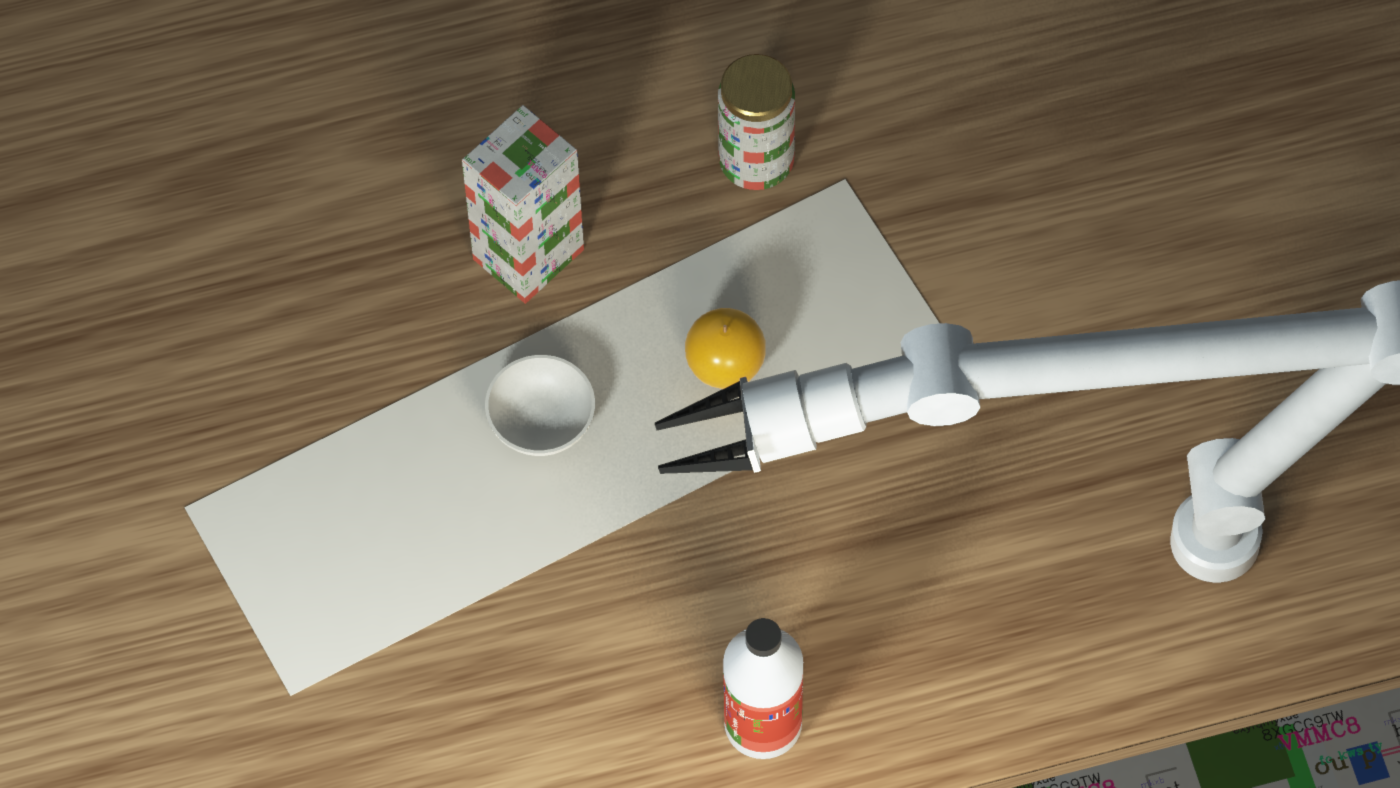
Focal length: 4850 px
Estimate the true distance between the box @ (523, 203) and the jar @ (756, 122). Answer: About 0.24 m.
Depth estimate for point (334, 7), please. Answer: 4.54 m, roughly.
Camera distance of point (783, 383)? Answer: It's about 4.00 m away.
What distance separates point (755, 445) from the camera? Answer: Roughly 3.99 m from the viewpoint.
